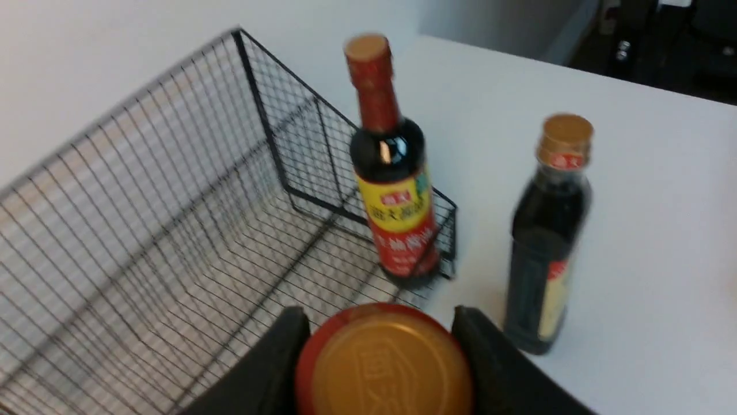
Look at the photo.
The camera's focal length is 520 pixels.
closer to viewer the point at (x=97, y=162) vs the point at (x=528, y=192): point at (x=528, y=192)
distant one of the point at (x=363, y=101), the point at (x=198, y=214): point at (x=198, y=214)
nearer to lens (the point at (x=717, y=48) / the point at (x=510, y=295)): point at (x=510, y=295)
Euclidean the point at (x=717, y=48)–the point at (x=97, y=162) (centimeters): 105.2
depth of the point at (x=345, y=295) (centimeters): 58.4
